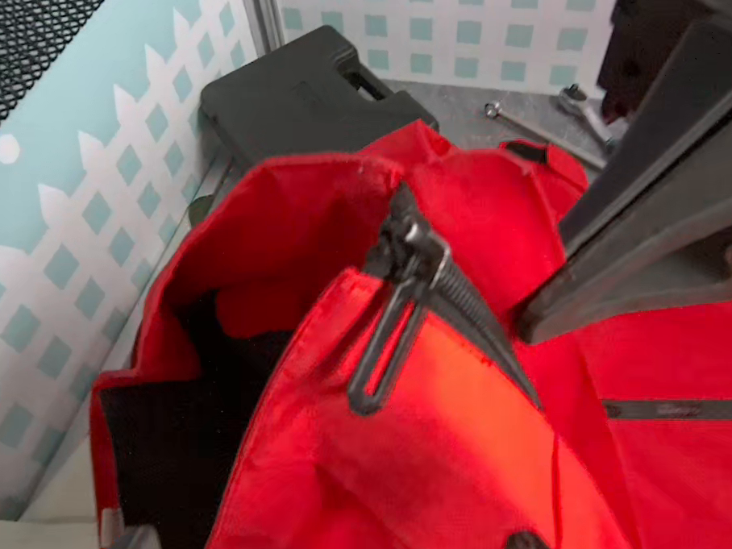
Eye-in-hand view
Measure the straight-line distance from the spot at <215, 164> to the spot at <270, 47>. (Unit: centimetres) 18.9 cm
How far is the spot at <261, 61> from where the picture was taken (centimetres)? 63.6 cm
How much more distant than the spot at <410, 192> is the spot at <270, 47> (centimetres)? 62.1 cm
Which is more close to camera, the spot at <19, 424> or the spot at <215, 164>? the spot at <19, 424>
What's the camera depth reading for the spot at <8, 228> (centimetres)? 40.4 cm
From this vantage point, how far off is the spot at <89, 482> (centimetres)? 42.0 cm
